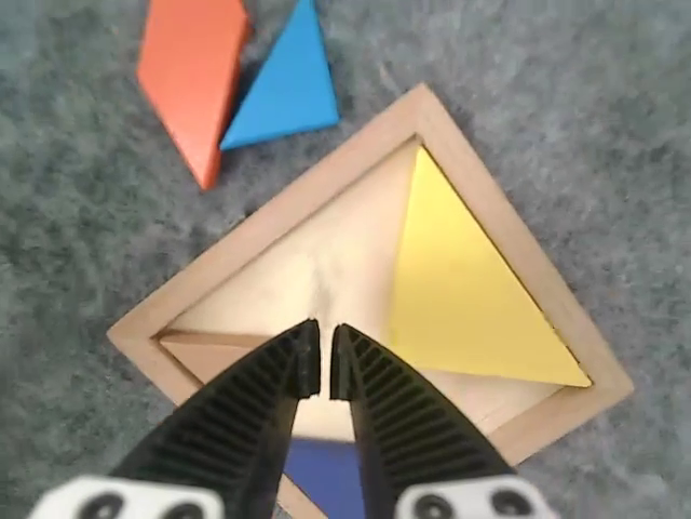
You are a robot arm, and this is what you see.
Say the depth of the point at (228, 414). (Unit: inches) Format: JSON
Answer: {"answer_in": 3.6}
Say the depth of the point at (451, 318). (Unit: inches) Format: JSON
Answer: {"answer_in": 6.0}
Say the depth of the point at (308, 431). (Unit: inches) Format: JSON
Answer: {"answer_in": 6.8}
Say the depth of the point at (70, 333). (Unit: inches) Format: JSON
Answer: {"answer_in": 6.3}
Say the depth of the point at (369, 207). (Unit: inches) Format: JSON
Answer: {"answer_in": 5.9}
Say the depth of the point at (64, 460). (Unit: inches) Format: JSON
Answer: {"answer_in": 6.9}
